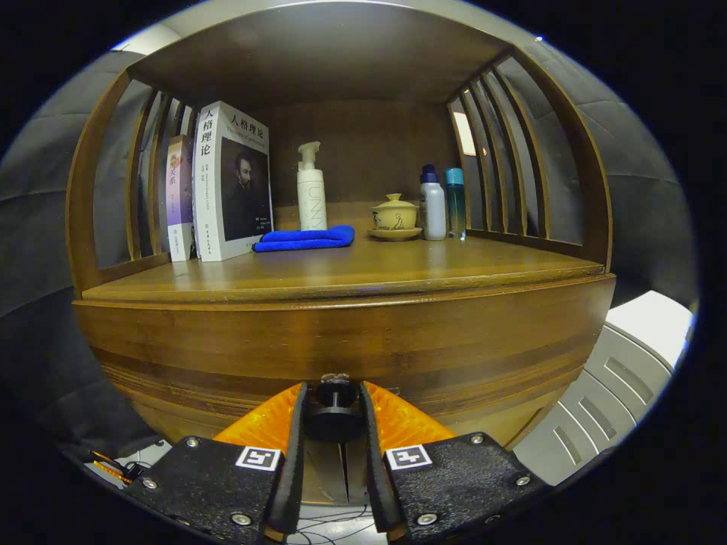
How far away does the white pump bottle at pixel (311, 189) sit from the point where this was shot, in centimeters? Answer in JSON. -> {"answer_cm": 37.1}
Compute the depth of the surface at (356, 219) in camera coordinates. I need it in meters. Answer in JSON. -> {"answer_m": 0.496}
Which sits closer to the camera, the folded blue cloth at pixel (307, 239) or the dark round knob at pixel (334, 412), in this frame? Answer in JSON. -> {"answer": "dark round knob"}
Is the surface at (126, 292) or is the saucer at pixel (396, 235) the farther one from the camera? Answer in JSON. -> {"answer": "saucer at pixel (396, 235)"}
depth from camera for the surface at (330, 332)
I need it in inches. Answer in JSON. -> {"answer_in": 5.8}
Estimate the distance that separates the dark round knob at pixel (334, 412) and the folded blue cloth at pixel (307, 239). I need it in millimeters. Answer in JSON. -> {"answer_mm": 280}
